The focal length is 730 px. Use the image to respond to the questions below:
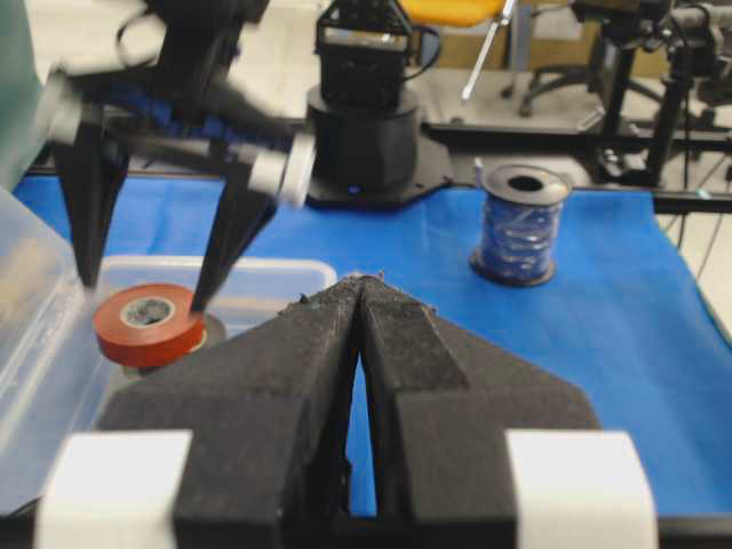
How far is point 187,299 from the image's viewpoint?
1.392 feet

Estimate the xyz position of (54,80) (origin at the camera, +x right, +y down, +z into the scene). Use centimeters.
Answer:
(-13.7, -8.7, 33.3)

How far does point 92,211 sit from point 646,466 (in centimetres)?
34.7

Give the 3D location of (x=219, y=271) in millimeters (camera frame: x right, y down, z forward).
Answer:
(-64, 1, 347)

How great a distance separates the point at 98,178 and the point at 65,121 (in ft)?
0.096

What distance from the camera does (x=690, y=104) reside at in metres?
0.801

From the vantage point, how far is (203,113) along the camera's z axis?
332 millimetres

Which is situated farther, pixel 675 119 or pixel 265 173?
pixel 675 119

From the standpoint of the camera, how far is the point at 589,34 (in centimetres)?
291.2

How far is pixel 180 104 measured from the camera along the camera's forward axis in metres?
0.330

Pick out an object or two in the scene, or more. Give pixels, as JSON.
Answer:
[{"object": "red tape", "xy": [150, 324]}]

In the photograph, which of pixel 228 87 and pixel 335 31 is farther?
pixel 335 31

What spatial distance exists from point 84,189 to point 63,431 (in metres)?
0.186

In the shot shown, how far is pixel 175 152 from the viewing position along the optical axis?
341 mm

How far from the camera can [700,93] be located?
0.790 meters

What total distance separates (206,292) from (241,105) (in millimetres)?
90

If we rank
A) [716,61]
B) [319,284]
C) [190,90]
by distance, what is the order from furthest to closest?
[716,61], [319,284], [190,90]

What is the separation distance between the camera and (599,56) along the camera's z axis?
108.98 inches
